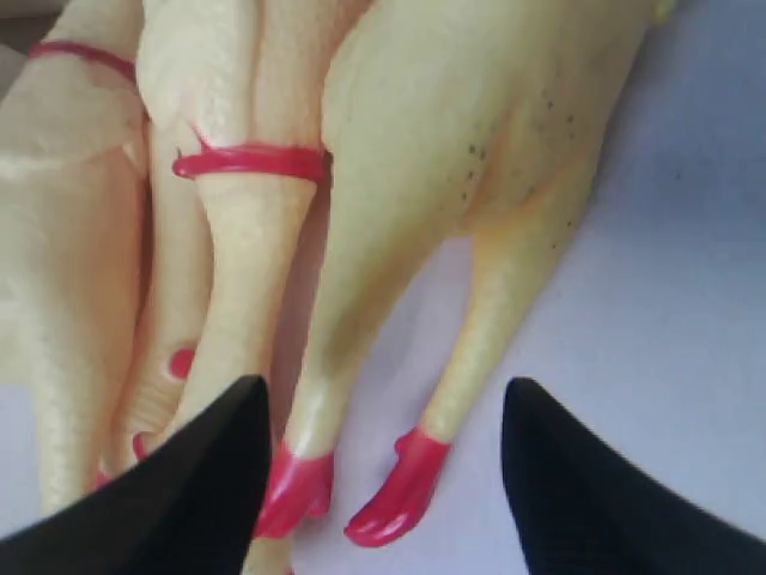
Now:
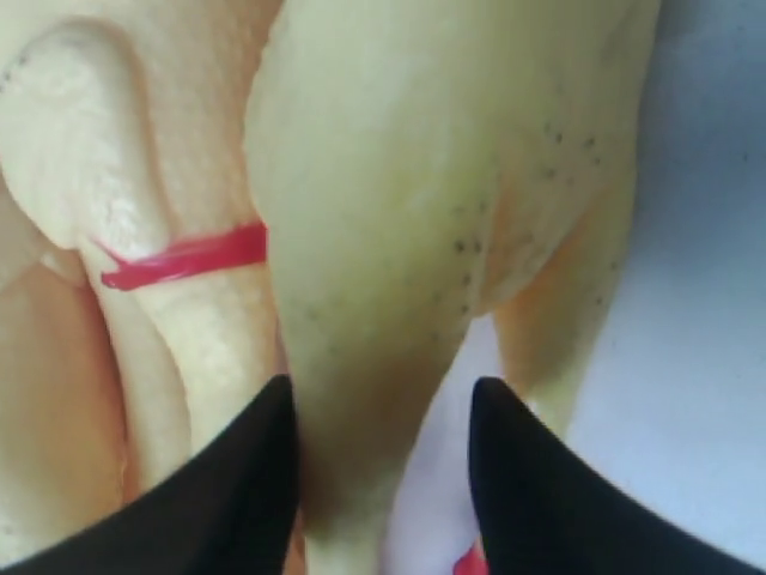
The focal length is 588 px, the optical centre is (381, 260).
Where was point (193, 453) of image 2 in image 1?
[211, 314]
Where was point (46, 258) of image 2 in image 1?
[127, 146]
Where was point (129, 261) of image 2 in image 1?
[212, 147]
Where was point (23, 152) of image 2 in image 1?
[163, 47]
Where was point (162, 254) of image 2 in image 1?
[237, 148]
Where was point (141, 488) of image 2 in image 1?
[149, 350]
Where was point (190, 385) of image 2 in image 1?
[226, 258]
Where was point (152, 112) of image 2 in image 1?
[263, 43]
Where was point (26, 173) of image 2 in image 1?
[160, 63]
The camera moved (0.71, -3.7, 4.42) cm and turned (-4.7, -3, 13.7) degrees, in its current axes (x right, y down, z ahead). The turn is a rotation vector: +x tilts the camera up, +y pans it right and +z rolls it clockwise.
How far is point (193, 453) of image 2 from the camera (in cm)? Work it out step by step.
Match in image 1: (211, 314)
Lens distortion: small
With the camera's turn undone = (211, 314) rotated by (4.7, 3, -13.7) degrees = (256, 300)
Parallax in y = 300 - 453 = -153 px
Pixels from centre = 300 - 260 = 40 px
Depth = (focal length · move down - pixels from centre · move ahead) / parallax = (588 · (-3.7) - 40 · 4.42) / (-153) = (-2175.6 - 176.8) / (-153) = -2352.4 / (-153) = 15.4 cm
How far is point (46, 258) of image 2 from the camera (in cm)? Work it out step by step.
Match in image 1: (127, 146)
Lens distortion: small
With the camera's turn undone = (127, 146) rotated by (4.7, 3, -13.7) degrees = (134, 159)
Parallax in y = 159 - 258 = -99 px
Pixels from centre = 159 - 260 = -101 px
Depth = (focal length · move down - pixels from centre · move ahead) / parallax = (588 · (-3.7) - (-101) · 4.42) / (-99) = (-2175.6 - (-446.42)) / (-99) = -1729.18 / (-99) = 17.5 cm
